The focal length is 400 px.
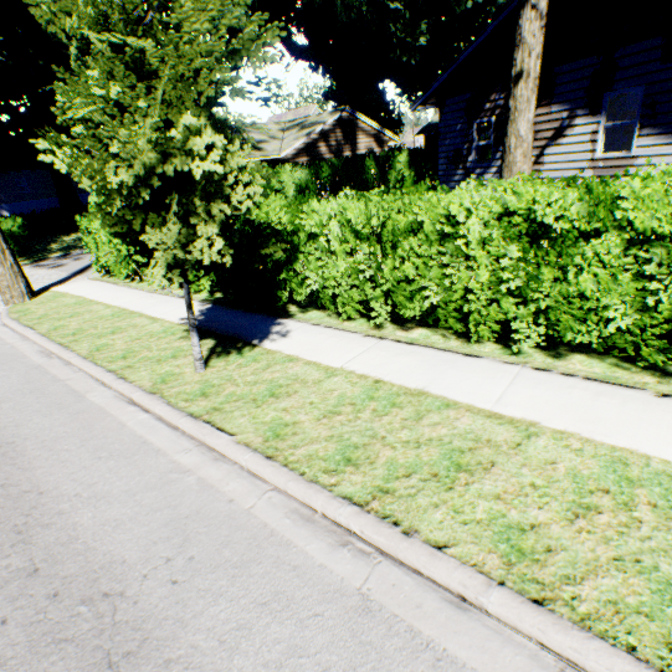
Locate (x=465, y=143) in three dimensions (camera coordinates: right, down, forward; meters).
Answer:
(5.07, -7.50, 16.00)

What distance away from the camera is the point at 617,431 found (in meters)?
3.87

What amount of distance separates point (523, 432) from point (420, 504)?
1446mm

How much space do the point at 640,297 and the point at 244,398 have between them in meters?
5.06

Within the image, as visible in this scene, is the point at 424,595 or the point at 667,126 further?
the point at 667,126

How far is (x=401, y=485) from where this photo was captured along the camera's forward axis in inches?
141

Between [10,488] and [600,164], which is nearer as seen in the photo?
[10,488]

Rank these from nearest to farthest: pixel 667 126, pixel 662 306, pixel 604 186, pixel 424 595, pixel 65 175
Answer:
pixel 424 595, pixel 662 306, pixel 604 186, pixel 667 126, pixel 65 175

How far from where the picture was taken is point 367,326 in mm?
7498

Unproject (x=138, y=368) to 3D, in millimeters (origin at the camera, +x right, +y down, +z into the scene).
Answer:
(-3389, 576, 6810)

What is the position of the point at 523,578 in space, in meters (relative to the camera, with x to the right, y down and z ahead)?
(1.29, 1.67, 2.65)

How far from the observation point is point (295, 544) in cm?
327

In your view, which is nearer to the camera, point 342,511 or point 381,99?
point 342,511

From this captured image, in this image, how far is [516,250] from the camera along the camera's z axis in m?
5.33

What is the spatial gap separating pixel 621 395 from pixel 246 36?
5.61m

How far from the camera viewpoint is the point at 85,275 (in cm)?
1662

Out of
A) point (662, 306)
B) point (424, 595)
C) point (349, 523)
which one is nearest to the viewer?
point (424, 595)

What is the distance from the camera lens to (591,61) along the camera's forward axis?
1115cm

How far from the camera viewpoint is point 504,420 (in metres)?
4.24

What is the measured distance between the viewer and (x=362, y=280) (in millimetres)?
7283

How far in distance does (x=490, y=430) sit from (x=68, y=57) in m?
45.8

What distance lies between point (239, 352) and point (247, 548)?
4.01 meters

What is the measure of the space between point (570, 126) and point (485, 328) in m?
9.90
